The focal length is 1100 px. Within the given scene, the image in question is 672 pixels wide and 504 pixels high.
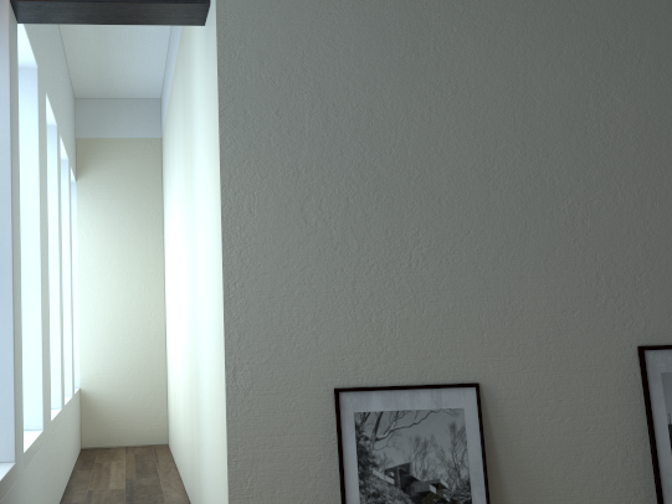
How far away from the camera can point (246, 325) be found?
510cm

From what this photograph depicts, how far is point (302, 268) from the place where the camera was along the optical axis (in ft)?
16.9

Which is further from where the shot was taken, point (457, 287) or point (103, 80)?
point (103, 80)

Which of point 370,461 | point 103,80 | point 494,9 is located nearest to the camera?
point 370,461

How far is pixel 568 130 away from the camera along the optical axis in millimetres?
5465

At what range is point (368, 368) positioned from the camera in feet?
17.0

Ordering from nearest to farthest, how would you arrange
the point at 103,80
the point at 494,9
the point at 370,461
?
the point at 370,461
the point at 494,9
the point at 103,80

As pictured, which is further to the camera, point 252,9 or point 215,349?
point 215,349

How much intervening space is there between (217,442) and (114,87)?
23.6 feet

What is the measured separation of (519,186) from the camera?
5.40 metres

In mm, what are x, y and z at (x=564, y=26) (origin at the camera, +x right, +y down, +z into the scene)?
(1124, -1111, 5501)

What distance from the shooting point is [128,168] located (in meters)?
12.4

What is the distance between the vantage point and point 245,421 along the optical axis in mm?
5064

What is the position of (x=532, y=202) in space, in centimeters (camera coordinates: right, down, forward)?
(95, -24, 540)

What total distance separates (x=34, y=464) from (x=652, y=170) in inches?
145

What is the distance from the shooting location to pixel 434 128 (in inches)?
210

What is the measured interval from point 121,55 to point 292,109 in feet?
19.0

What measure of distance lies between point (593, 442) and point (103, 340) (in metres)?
7.89

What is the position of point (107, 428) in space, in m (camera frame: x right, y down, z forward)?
(-2.55, 1.98, 12.19)

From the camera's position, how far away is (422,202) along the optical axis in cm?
530

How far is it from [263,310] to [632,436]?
6.25 ft

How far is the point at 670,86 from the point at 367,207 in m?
1.67

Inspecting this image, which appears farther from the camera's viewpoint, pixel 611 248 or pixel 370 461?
pixel 611 248
